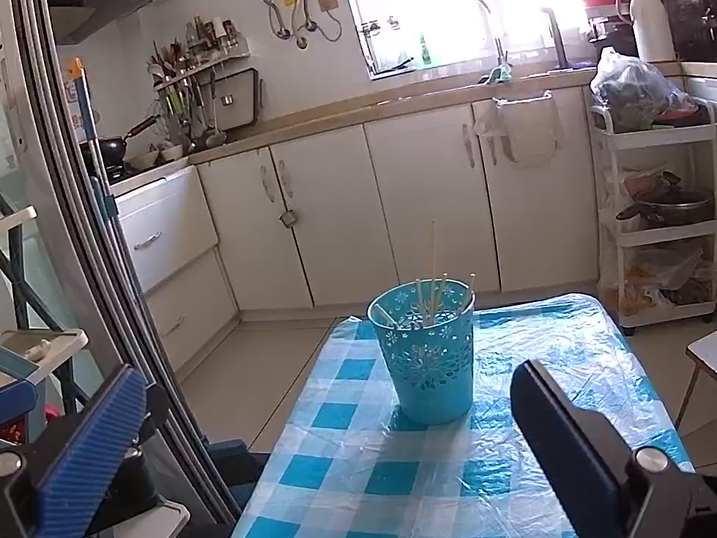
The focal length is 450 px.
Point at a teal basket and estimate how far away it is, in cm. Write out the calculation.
Pixel: (428, 361)
Edges: (384, 357), (472, 350)
Apparent span = sqrt((472 - 384)**2 + (357 - 350)**2) = 88 px
True span ~ 10.8 cm
Distance = focal length * true span / apparent span = 450 * 10.8 / 88 = 55.2 cm
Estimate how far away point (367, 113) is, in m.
1.46
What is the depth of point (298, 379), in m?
1.49
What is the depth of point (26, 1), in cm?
46.4
